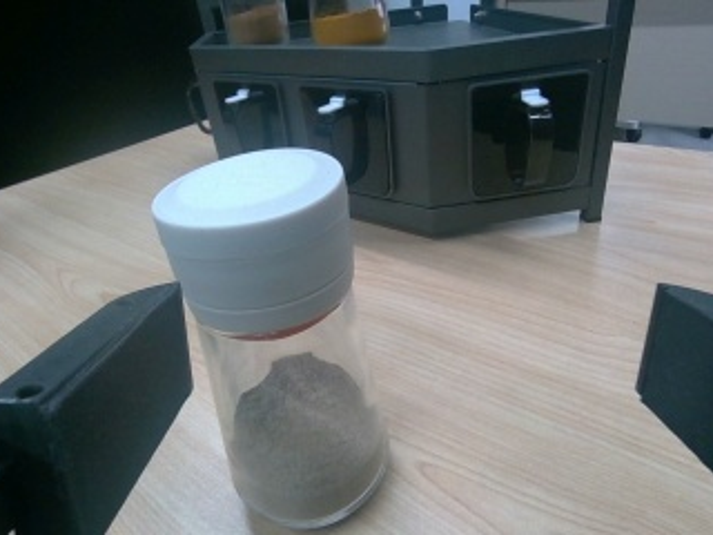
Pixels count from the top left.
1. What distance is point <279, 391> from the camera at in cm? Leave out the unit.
16.6
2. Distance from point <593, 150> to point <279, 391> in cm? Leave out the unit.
31.4
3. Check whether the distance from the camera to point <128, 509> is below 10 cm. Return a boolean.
false
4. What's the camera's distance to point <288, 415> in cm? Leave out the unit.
17.1
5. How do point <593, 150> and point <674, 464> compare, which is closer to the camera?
point <674, 464>
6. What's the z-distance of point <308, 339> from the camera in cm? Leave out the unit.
15.9
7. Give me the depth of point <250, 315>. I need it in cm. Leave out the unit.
14.6
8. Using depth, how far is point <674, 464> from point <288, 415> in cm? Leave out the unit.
17.0
